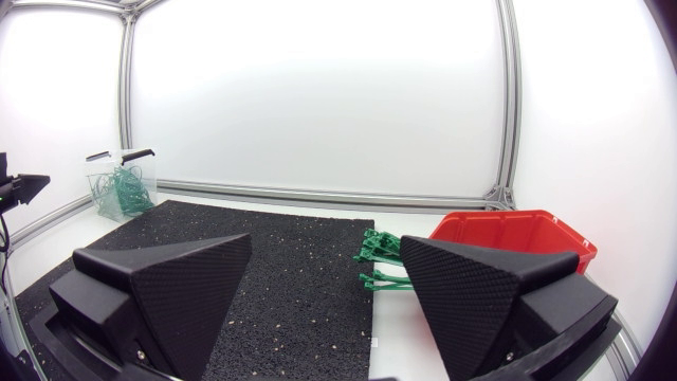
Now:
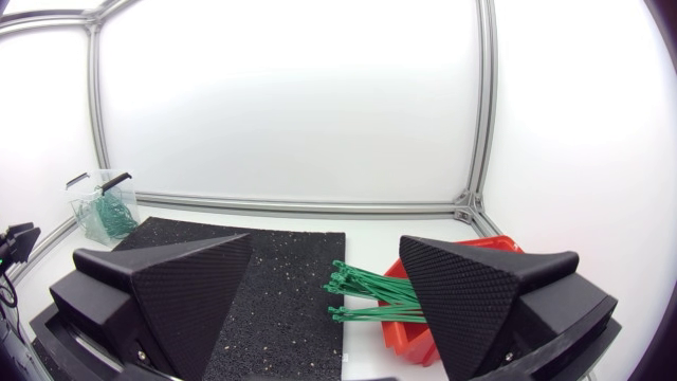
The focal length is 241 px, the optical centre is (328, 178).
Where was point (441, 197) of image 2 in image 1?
[471, 192]
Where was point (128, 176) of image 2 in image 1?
[151, 152]
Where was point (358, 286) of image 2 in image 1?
[393, 253]
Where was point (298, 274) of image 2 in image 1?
[323, 254]
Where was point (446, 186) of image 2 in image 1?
[475, 181]
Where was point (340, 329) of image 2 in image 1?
[369, 309]
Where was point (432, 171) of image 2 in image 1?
[461, 166]
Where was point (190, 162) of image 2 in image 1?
[216, 148]
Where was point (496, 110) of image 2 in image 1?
[521, 103]
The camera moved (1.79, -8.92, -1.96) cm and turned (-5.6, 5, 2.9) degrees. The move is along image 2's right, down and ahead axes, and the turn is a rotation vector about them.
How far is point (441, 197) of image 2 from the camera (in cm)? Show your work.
Same point in image 1: (471, 192)
Lens distortion: too large to triangulate
Depth ≈ 64.6 cm
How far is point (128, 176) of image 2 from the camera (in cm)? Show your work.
Same point in image 1: (151, 152)
Lens distortion: too large to triangulate
Depth ≈ 48.7 cm
